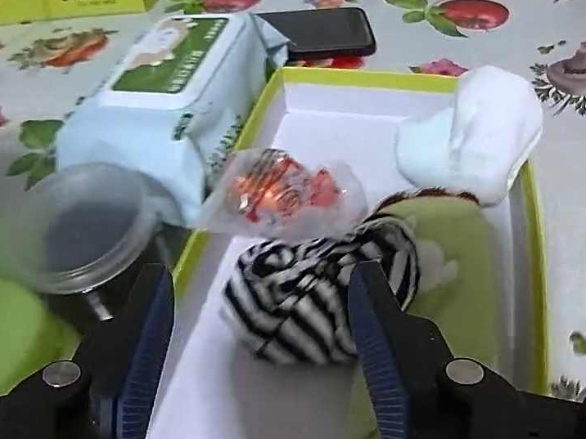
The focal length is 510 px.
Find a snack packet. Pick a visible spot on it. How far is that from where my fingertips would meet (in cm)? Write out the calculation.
Where the fingertips would meet: at (261, 285), depth ≈ 12.9 cm
Snack packet: at (283, 187), depth ≈ 24.2 cm
Ahead = object depth - fingertip depth = 24.2 - 12.9 = 11.3 cm
Right of the fingertips ≈ 1.2 cm
Down from the fingertips ≈ -1.7 cm
Total distance = √(ahead² + right² + down²) = √(11.3² + 1.2² + (-1.7)²) = 11.5 cm
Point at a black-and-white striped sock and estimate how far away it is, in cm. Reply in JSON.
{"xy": [316, 302], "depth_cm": 18.6}
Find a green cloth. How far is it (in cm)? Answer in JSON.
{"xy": [455, 253], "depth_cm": 19.1}
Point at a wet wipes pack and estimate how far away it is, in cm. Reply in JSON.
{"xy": [177, 97], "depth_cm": 26.3}
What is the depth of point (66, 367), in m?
0.078
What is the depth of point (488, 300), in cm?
17.2
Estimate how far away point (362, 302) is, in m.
0.106
